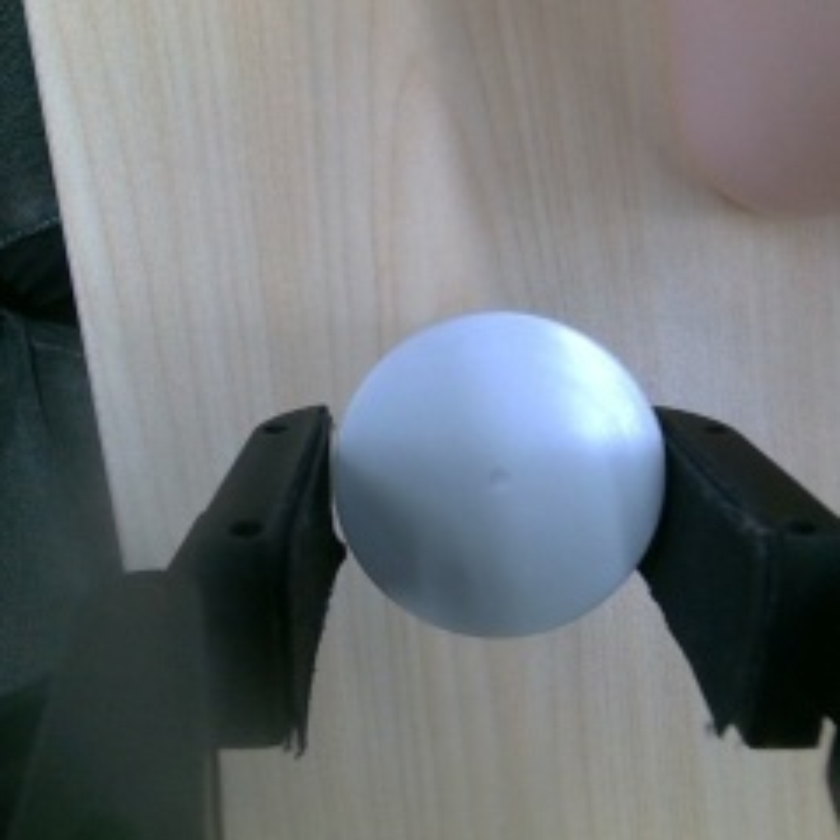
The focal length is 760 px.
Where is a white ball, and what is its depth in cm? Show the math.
Location: (498, 463)
Edge pixels: (334, 474), (663, 474)
Apparent size = 663 - 334 = 329 px
Physical size: about 3.9 cm
Distance from the camera = focal length * physical size / apparent size = 760 * 3.9 / 329 = 9.0 cm
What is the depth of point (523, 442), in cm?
8.7
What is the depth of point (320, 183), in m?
0.144
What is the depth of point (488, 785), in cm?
15.9
